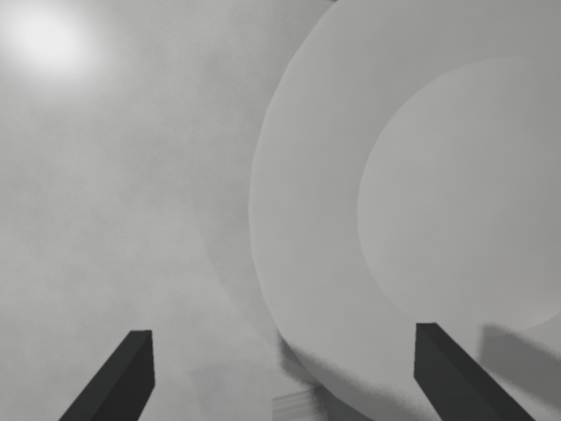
Can you tell how far the plate @ (438, 191) is from the camera in centimeters? Tell me briefly. Answer: 17.1 cm or so.
Can you tell how far the spot at (143, 12) is from the camera in centimeters? Tell me briefly. Answer: 15.6 cm or so.
Can you tell how far the spot at (485, 145) is from the camera in centimeters? Tell me briefly. Answer: 16.8 cm or so.
Can you tell how far the spot at (403, 226) is from the camera in centimeters? Tell me briefly. Answer: 17.4 cm or so.
